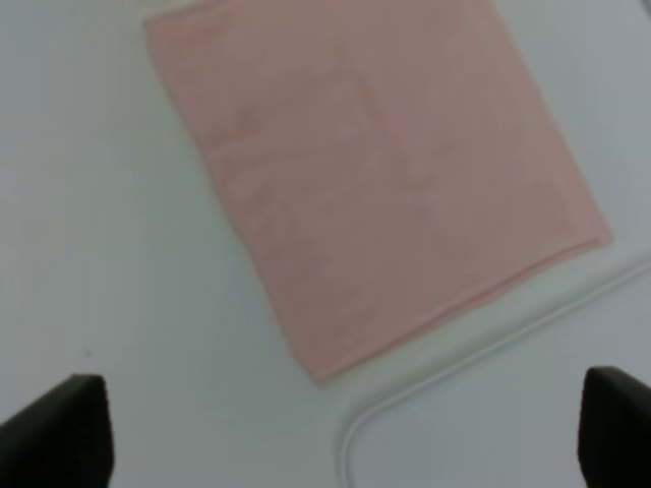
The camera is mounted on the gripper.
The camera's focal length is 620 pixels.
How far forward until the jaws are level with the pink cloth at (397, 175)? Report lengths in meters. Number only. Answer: 0.290
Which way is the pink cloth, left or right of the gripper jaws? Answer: right
